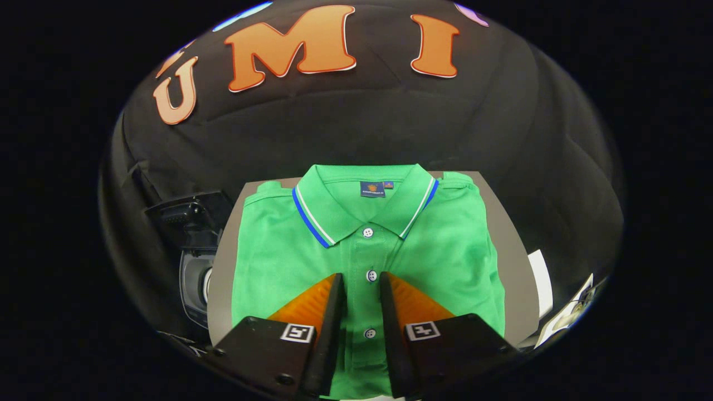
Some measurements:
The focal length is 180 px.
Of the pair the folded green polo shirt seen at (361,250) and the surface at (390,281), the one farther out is the folded green polo shirt seen at (361,250).
